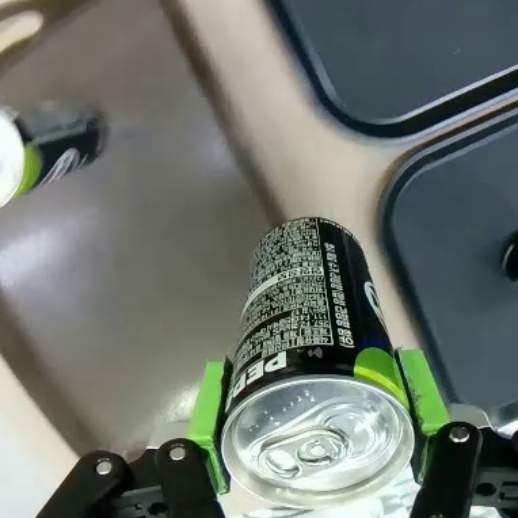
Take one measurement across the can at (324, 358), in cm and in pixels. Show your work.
Physical size: about 4.8 cm
Edge pixels: (228, 387), (388, 340)
Apparent size = sqrt((388 - 228)^2 + (387 - 340)^2) = 167 px
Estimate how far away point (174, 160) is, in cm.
34.3
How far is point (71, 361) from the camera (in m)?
0.404
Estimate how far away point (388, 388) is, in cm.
11.7
